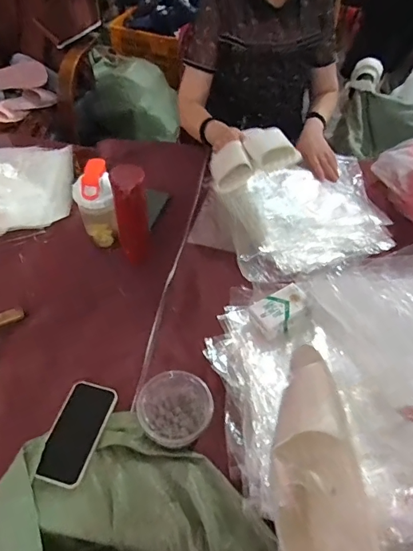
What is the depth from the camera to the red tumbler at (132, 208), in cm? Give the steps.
Edge pixels: (125, 164), (134, 263)
Real size across the view ≈ 19.8 cm
Size in the image = √((134 − 125)² + (263 − 164)²) = 99 px
Focal length ≈ 430 px
Distance from the camera = focal length × real size / size in the image = 430 × 19.8 / 99 = 86.0 cm
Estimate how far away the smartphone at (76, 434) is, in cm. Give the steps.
Edge pixels: (98, 385), (52, 484)
Real size across the view ≈ 17.9 cm
Size in the image = √((98 − 52)² + (484 − 385)²) = 109 px
Distance from the camera = focal length × real size / size in the image = 430 × 17.9 / 109 = 70.6 cm
